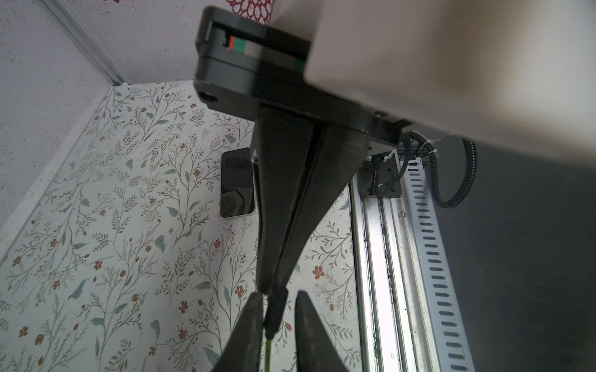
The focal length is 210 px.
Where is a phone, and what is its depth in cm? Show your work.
Pixel: (237, 203)
Endpoints: (237, 149), (237, 215)
Apparent span = 215 − 149 = 66 px
True span ≈ 13.9 cm
Depth = focal length × true span / apparent span = 210 × 13.9 / 66 = 44.2 cm
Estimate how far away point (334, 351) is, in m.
0.061
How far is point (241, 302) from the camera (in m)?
0.330
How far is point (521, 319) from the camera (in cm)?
27.6
